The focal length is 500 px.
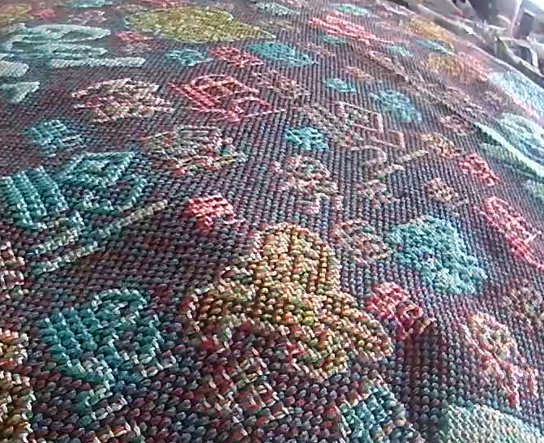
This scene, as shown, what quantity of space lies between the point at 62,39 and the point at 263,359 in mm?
283

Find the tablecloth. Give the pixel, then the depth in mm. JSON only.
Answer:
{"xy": [306, 214], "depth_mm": 194}

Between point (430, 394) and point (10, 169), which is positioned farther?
point (10, 169)

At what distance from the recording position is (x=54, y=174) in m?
0.188

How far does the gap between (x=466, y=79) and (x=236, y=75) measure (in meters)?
0.213

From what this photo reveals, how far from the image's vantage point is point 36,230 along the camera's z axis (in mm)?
161

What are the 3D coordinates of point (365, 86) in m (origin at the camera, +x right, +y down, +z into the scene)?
(0.064, -0.090, 0.321)

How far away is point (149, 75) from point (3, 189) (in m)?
0.127

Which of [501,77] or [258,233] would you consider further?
[501,77]

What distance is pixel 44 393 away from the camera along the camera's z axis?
0.113 meters

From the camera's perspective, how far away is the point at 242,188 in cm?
19.7

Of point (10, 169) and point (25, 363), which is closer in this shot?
point (25, 363)

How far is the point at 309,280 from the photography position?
16.2 centimetres

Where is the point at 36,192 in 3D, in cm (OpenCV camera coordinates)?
(-8.7, -1.4, 17.5)

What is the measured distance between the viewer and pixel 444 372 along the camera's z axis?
145 millimetres

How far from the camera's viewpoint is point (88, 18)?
0.363m

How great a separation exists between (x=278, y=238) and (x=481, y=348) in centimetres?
8.0

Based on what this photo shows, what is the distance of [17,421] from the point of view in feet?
0.345
